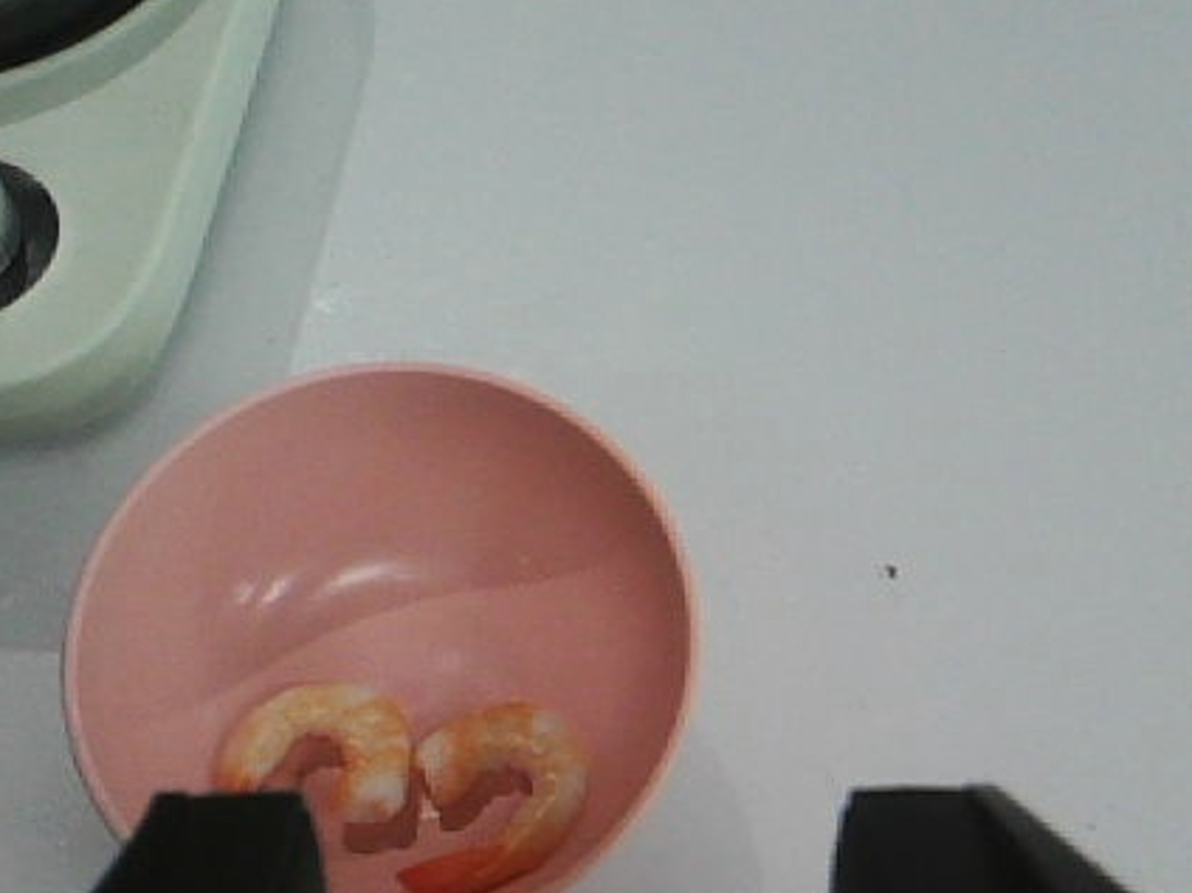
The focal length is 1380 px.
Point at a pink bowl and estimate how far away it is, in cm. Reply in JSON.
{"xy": [415, 531], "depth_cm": 35.2}
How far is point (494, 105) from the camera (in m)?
0.443
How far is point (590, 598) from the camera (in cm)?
33.8
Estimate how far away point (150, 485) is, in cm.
31.3
